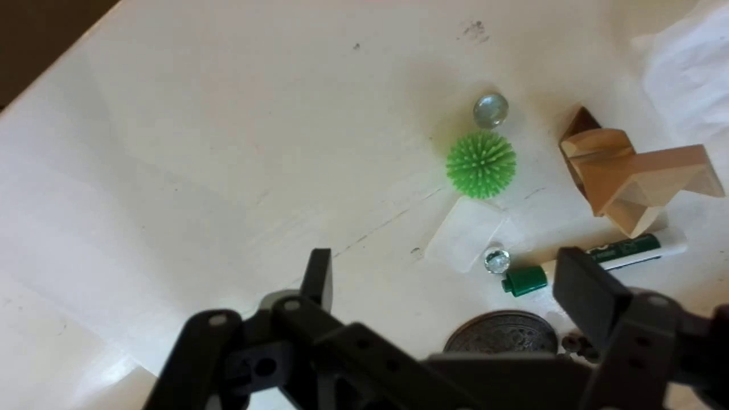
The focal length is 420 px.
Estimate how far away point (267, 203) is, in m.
0.26
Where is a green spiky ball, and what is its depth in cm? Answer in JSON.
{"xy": [482, 157], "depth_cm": 22.5}
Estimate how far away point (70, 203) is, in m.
0.25
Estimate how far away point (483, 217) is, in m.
0.27
